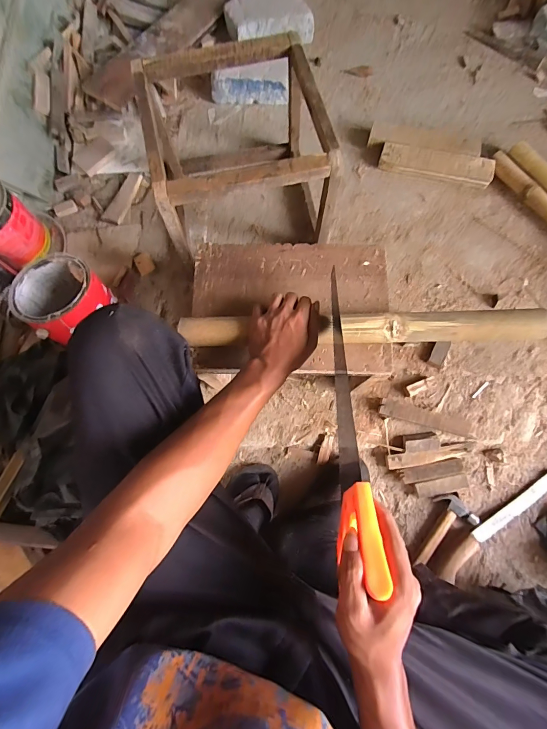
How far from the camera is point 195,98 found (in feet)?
3.094

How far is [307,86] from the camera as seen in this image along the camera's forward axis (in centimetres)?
60.6

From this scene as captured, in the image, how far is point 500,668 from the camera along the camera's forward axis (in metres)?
0.409

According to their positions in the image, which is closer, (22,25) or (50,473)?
(50,473)

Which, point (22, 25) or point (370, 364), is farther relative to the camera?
point (22, 25)

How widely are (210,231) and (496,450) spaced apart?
2.679 feet

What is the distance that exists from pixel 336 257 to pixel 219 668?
0.549 m

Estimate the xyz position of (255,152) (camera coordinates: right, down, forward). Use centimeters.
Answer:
(-4.5, -52.9, 86.3)

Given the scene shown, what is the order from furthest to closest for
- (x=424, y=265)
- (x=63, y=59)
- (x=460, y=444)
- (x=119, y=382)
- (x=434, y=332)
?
1. (x=63, y=59)
2. (x=424, y=265)
3. (x=460, y=444)
4. (x=434, y=332)
5. (x=119, y=382)

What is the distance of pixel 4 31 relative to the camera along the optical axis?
845 mm

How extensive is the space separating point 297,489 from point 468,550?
1.165 feet

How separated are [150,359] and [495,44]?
1271mm

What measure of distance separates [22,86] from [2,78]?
39 mm

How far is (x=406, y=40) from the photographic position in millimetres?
966

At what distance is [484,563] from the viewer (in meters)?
0.697

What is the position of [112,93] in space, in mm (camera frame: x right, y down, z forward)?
(-412, -694, 883)

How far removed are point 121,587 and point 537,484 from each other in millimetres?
833

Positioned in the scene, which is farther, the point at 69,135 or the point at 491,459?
the point at 69,135

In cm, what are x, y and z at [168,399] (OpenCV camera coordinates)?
(-12.2, 4.0, 40.0)

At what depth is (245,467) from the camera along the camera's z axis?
74.5cm

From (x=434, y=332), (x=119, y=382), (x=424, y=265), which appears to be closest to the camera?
(x=119, y=382)

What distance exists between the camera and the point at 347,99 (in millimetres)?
925

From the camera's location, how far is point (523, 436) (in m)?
0.731
